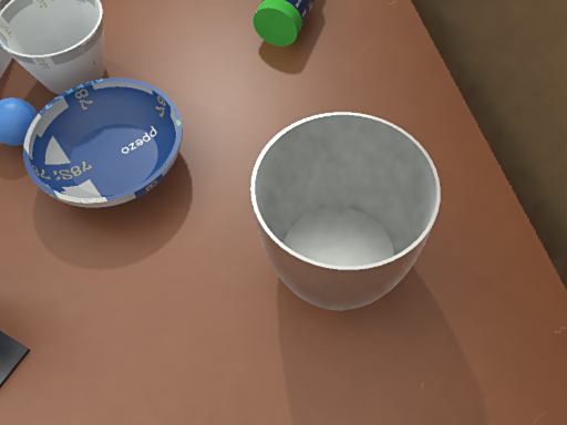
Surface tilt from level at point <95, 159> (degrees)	0°
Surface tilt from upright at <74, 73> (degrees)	15°
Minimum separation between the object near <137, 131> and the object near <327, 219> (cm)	9.5 centimetres
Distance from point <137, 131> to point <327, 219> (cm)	19.7 centimetres
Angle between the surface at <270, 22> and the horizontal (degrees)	90°
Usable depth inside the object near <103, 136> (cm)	3.2 centimetres
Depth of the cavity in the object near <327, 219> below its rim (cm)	10.3 centimetres
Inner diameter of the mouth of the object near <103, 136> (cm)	12.6 centimetres
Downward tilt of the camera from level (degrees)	59°
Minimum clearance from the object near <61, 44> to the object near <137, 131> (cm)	1.9 centimetres
